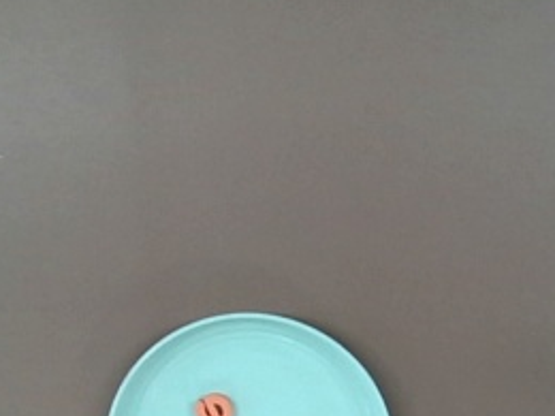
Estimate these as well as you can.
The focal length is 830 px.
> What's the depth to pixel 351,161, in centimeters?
56.3
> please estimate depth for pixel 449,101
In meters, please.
0.560
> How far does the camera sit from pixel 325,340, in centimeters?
54.0
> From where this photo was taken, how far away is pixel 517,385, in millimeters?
565
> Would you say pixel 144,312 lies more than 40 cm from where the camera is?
Yes
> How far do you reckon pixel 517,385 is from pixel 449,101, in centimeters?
19.9
